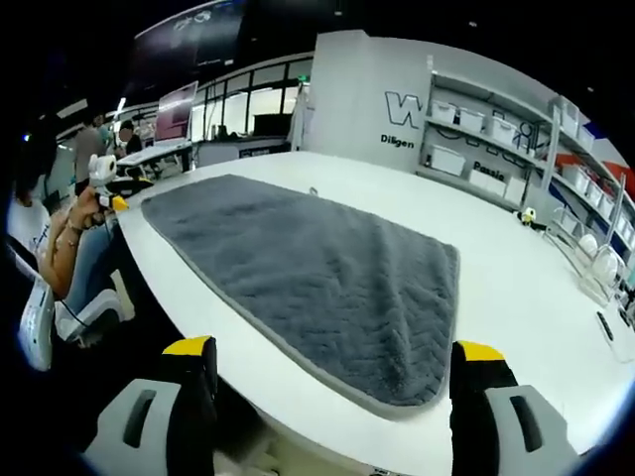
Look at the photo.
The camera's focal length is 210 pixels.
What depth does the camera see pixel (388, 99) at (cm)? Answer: 219.4 centimeters
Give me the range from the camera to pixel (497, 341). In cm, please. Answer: 17.3 centimeters
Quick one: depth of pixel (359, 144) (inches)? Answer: 103.4 inches
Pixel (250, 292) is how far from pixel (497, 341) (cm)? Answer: 30.1 centimeters
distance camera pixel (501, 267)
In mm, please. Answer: 321 millimeters
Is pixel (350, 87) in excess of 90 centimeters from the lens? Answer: yes
